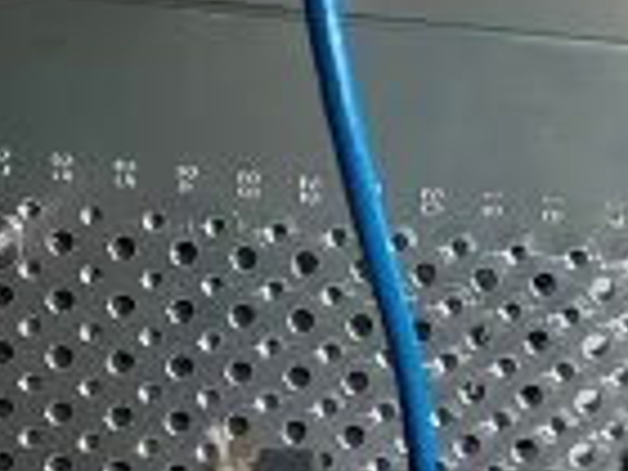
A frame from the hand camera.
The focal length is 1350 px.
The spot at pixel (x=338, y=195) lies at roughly 0.444 m from the camera.
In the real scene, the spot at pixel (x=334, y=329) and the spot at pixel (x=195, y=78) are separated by 0.093 m, point to point.
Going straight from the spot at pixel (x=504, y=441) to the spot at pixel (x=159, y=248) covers 0.134 m.
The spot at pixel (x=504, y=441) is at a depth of 0.459 m.
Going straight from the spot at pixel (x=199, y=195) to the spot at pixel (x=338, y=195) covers 0.045 m.
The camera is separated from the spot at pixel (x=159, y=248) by 0.453 m.
